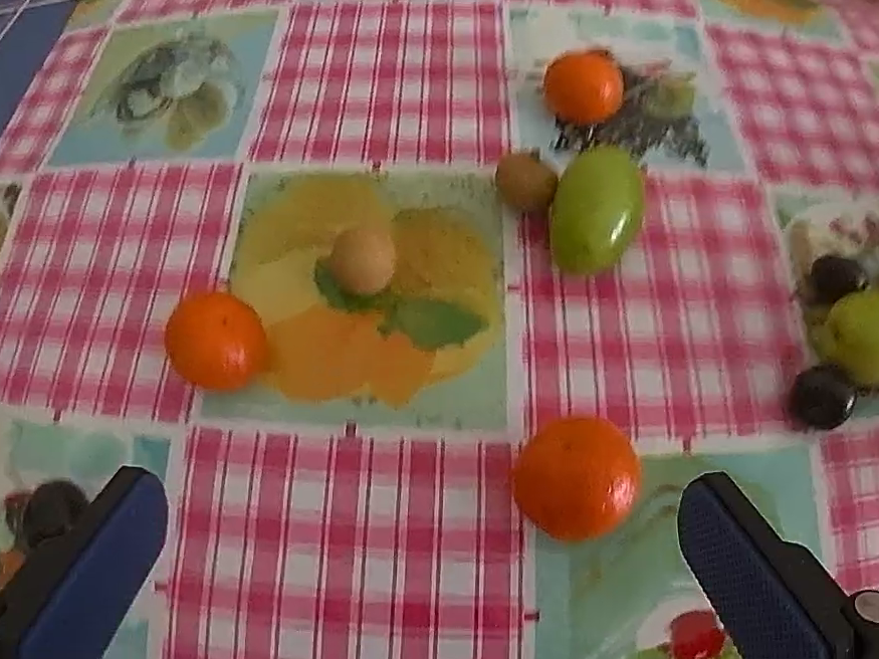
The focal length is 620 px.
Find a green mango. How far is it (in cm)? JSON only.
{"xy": [596, 210], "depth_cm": 22.1}
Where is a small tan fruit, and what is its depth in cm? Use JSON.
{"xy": [362, 258], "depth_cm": 22.8}
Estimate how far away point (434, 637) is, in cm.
17.8
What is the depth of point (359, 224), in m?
0.257
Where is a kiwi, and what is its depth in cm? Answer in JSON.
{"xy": [526, 179], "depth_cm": 24.2}
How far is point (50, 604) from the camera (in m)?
0.064
